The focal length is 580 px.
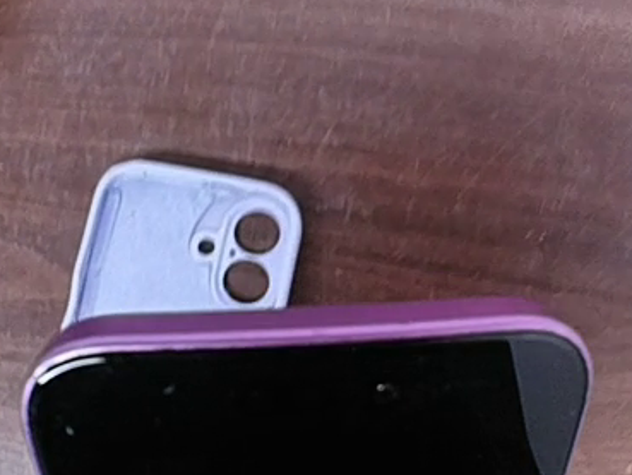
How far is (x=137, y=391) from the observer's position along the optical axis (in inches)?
2.42

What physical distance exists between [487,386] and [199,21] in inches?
7.62

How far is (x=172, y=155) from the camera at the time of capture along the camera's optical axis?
0.210m

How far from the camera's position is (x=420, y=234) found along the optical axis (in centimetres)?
20.2

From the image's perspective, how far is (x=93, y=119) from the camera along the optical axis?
0.213 m

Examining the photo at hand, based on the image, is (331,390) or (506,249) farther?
(506,249)

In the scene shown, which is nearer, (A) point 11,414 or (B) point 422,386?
(B) point 422,386

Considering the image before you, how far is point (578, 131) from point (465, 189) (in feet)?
0.171

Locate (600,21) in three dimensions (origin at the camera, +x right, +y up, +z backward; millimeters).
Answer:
(117, 90, -209)

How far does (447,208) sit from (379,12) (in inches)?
3.15

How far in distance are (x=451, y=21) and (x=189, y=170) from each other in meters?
0.115

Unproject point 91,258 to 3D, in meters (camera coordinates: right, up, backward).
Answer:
(-0.082, -0.007, -0.203)

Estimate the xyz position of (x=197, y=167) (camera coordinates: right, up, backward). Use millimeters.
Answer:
(-43, 26, -209)

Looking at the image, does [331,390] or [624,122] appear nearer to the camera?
[331,390]

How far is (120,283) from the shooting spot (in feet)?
0.661

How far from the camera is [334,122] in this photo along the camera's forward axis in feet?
0.684

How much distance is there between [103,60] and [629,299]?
0.735 ft

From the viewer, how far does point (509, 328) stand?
6.4cm

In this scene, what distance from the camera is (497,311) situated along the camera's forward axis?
0.218ft

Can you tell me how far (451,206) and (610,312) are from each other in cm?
7.3

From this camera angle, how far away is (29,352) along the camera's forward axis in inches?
8.03
